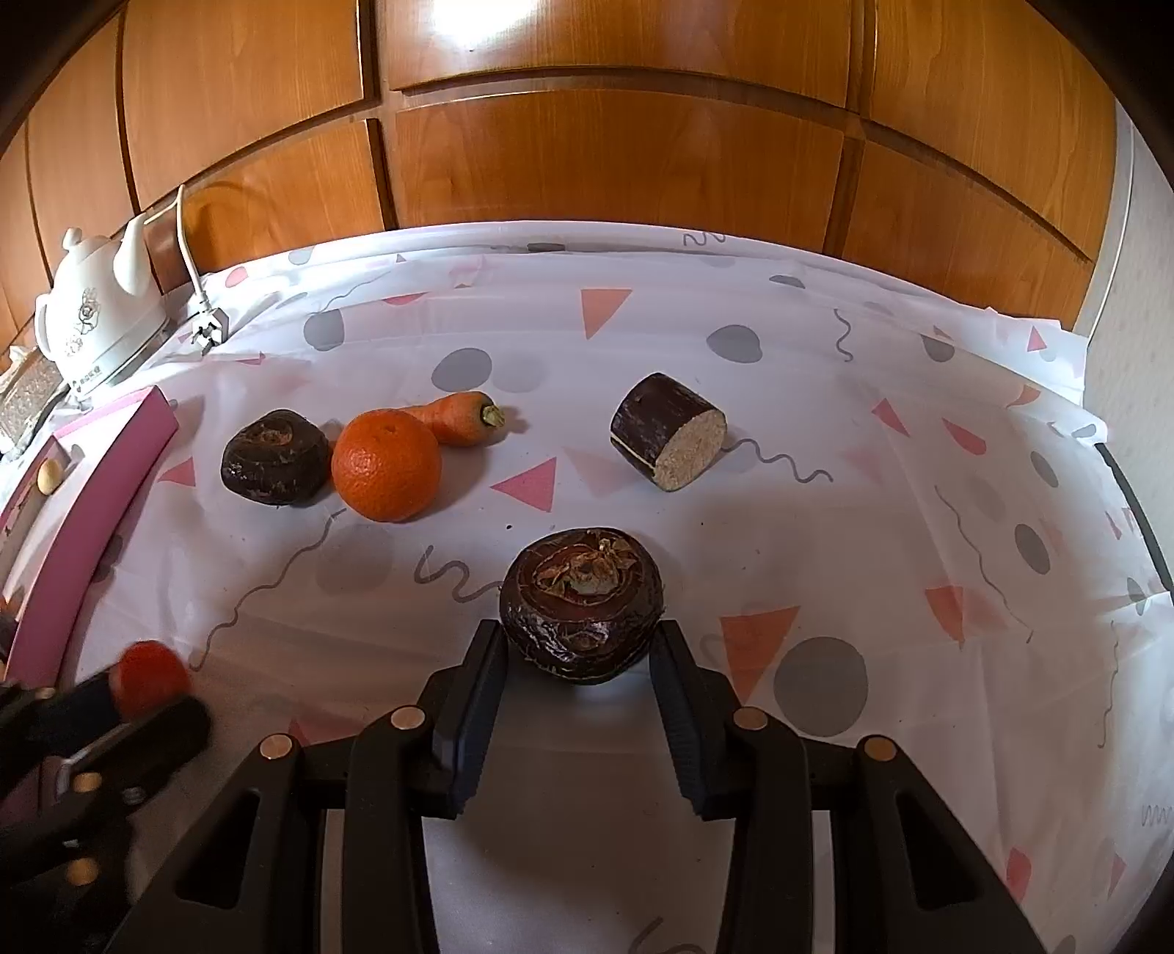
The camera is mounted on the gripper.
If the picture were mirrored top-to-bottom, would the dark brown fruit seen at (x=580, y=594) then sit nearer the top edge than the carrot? yes
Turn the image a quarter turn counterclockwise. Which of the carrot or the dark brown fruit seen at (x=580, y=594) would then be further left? the carrot
